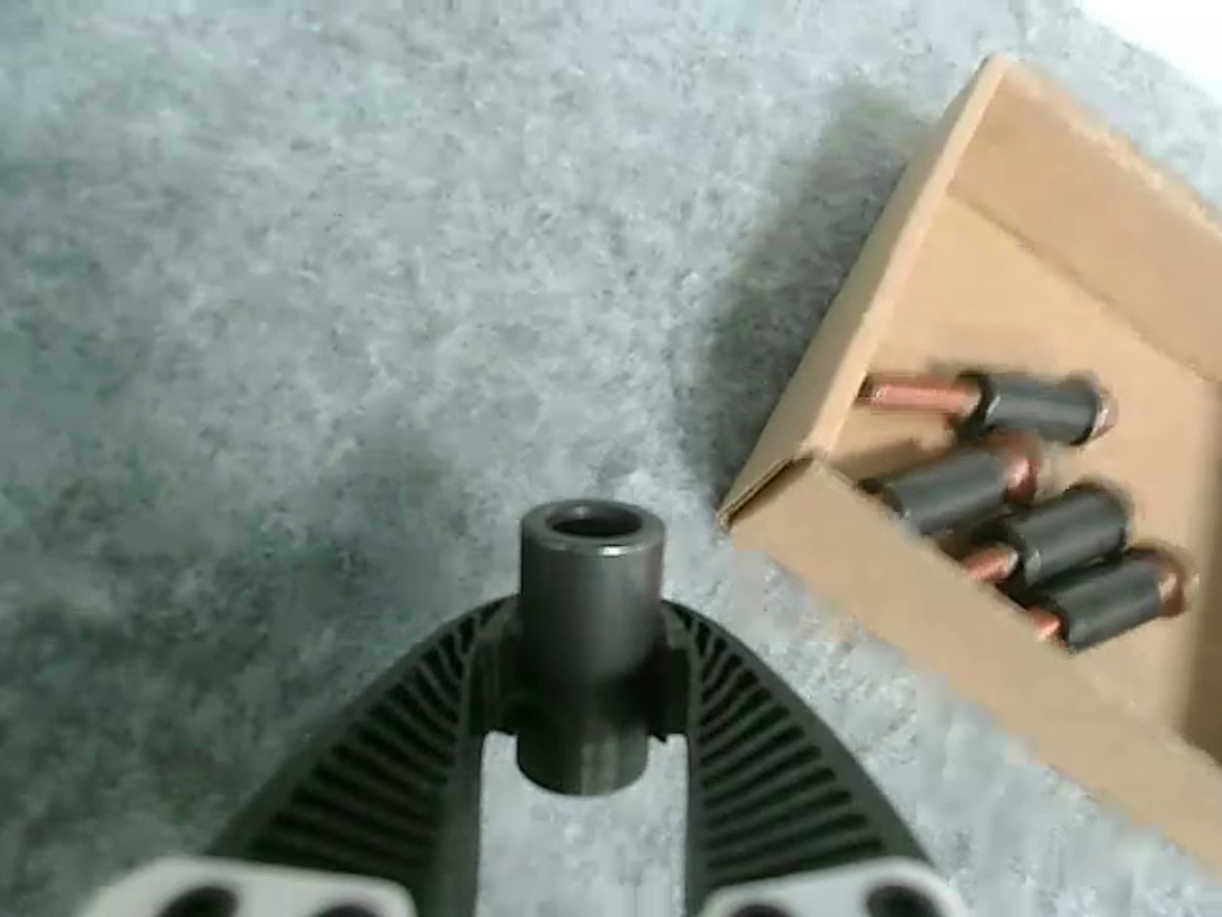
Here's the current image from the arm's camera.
How wide should I open the fingers to get around the dark sleeve located at [594, 575] in meters? No need to be exact. Answer in JSON.
=> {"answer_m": 0.02}
Could you figure out which of the box located at [898, 575] and the dark sleeve located at [594, 575] is farther away? Answer in JSON.
=> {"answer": "box"}
What is the maximum extent of the dark sleeve located at [594, 575] in meters? No need to be exact. Answer in JSON.
=> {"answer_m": 0.04}
